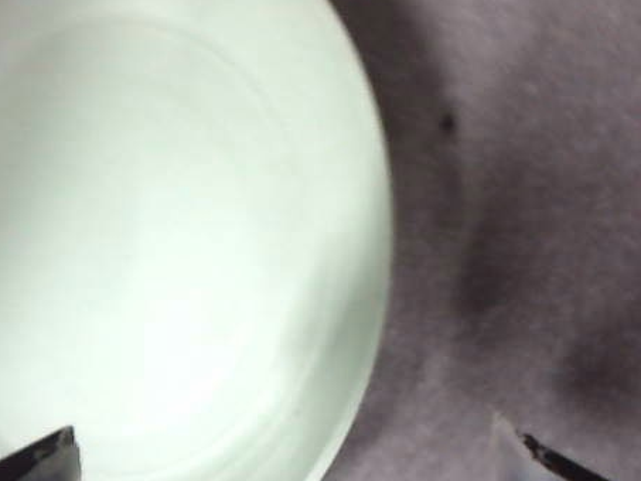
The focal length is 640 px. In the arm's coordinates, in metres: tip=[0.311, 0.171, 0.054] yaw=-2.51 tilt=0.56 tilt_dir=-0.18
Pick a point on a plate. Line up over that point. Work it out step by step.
Plate: pixel (112, 212)
Spot straight below the gripper: (327, 429)
Gap right in the picture ≈ -0.073 m
Gap up in the picture ≈ 0.060 m
Picture right, in the arm's axes = (cos(yaw), sin(yaw)) = (cos(-2.51), sin(-2.51)) = (-0.807, -0.590)
Picture up, in the arm's axes = (-sin(yaw), cos(yaw)) = (0.590, -0.807)
Move = gap right × picture right + gap up × picture up = -0.073 × (-0.807, -0.590) + 0.060 × (0.590, -0.807) = (0.094, -0.005) m
New position = tip + move = (0.311, 0.171) + (0.094, -0.005) = (0.405, 0.166) m
Distance to move = √(0.094² + (-0.005)²) = 0.094 m
Lined up to begin with (within 0.02 m)? 0.094 ≥ 0.02, so no
